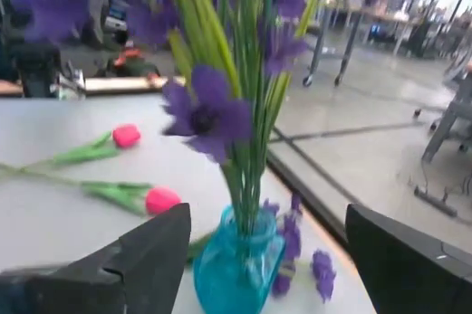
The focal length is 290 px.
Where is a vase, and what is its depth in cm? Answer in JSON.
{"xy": [235, 262], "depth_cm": 23.0}
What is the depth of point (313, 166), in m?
2.236
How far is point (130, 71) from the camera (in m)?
1.732
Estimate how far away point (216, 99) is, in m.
0.148
